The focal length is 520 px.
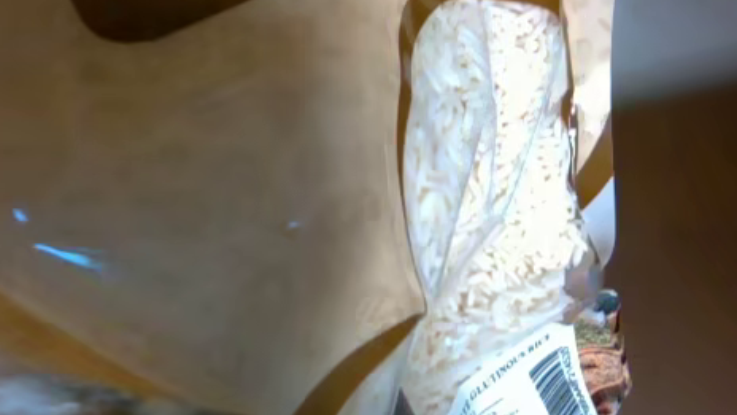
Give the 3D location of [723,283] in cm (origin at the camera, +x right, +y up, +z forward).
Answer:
(32.8, -7.0, 48.4)

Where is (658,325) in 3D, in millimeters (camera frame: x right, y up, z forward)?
(264, -107, 478)

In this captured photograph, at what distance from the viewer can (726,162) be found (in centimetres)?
53.2

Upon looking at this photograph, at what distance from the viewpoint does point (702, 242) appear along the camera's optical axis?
0.50 metres

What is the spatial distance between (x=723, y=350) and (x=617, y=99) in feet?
0.90

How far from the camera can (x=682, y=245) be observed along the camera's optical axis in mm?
505

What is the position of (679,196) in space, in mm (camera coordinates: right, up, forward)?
(313, 11, 527)

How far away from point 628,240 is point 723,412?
0.16m

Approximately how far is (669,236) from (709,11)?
0.21 meters

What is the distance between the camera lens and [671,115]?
0.57 meters

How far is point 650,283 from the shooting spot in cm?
49.5

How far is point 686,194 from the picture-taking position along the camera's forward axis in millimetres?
526

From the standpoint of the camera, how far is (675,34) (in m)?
0.49

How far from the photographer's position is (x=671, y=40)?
495 mm

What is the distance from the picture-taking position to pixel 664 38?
1.614 feet
